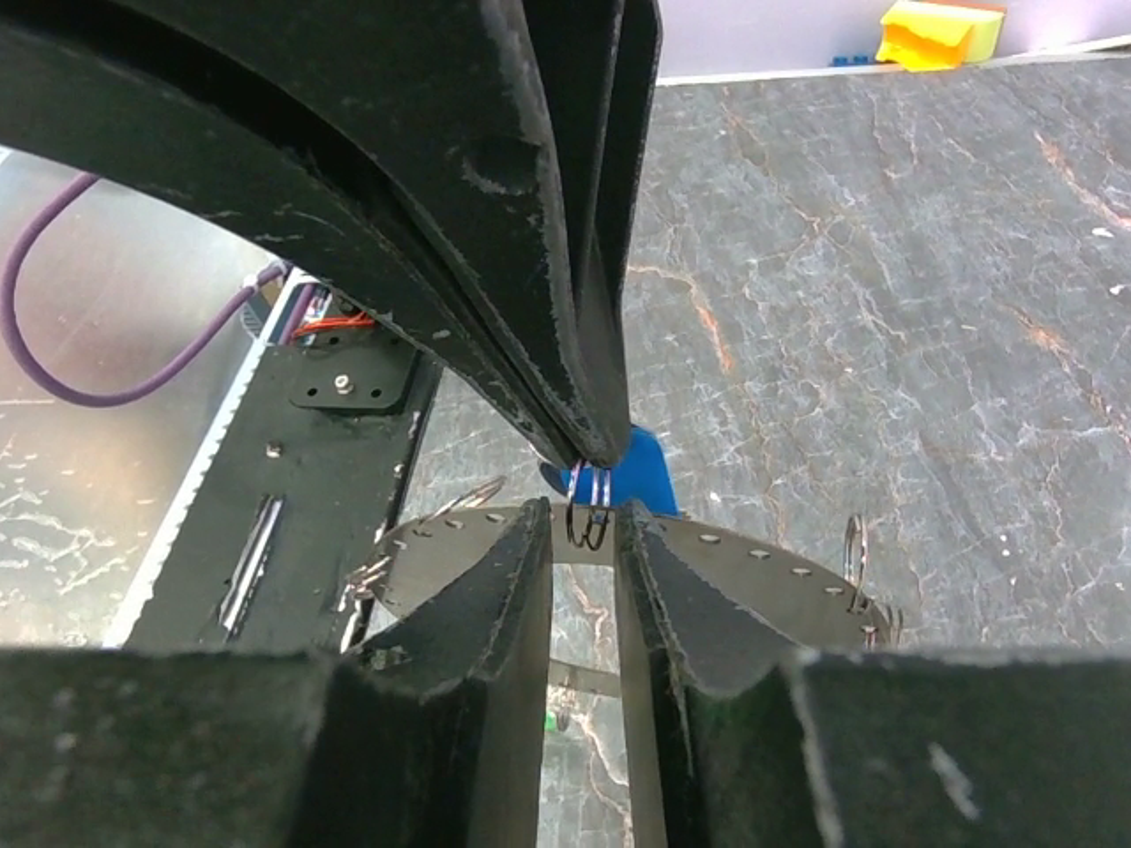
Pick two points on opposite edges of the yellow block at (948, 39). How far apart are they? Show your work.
Actual span: about 8.2 cm
Edges: (884, 32), (995, 44)
Span in the image = sqrt((995 - 884)^2 + (44 - 32)^2) = 112 px
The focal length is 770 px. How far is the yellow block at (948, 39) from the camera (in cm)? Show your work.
Depth = focal length * actual span / span in the image = 770 * 8.2 / 112 = 56.4 cm
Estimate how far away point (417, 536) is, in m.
0.174
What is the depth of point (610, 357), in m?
0.134
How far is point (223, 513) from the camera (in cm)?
40.8
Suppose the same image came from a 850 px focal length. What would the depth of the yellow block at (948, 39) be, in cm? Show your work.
Depth = focal length * actual span / span in the image = 850 * 8.2 / 112 = 62.2 cm
